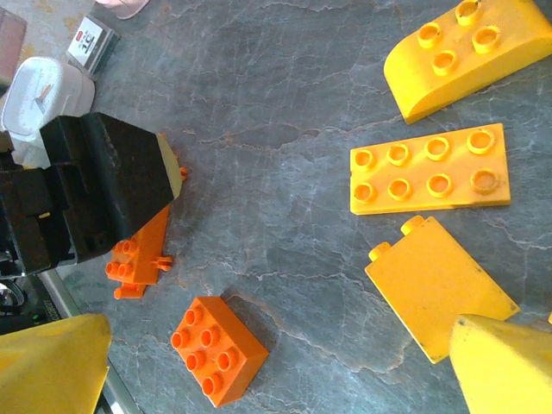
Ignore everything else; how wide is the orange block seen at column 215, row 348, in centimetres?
3.5

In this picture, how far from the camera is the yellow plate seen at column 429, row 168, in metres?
0.143

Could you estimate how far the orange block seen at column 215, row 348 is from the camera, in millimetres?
173

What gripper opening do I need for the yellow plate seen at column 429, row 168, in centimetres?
3.2

